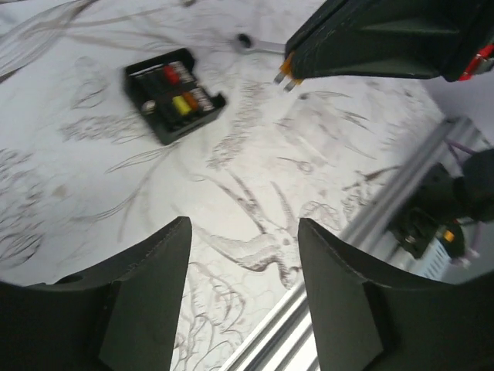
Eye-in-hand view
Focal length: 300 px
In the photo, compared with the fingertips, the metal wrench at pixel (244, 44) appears higher.
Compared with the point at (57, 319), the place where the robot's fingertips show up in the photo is higher.
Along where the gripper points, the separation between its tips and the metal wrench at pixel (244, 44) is 35.6 centimeters.
